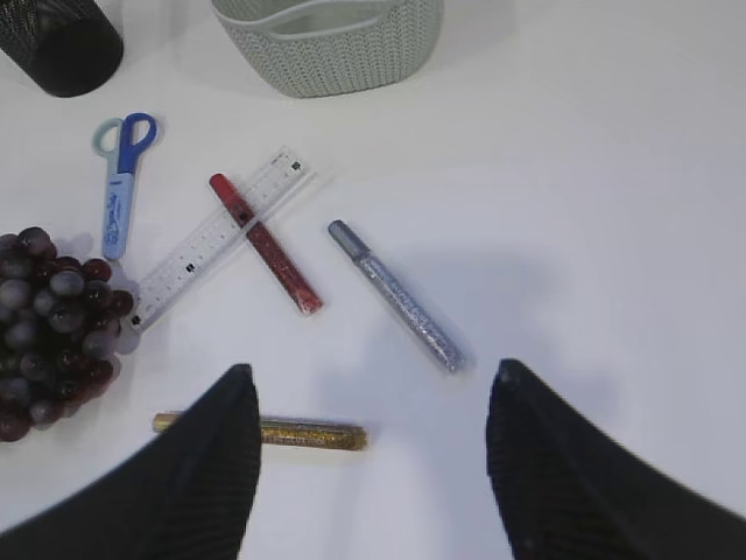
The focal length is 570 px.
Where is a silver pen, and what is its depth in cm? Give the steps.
Pixel: (421, 323)
Opposite edges: (331, 223), (461, 368)
Size in the image = √((461 − 331)² + (368 − 223)²) = 195 px
True size ≈ 12.7 cm
Depth = focal length × true size / size in the image = 570 × 12.7 / 195 = 37.1 cm
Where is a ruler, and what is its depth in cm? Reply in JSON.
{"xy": [286, 172], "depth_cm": 39.1}
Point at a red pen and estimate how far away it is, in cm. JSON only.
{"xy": [265, 244], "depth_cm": 38.2}
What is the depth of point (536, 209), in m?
0.375
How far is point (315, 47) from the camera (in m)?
0.371
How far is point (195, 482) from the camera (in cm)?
8.1
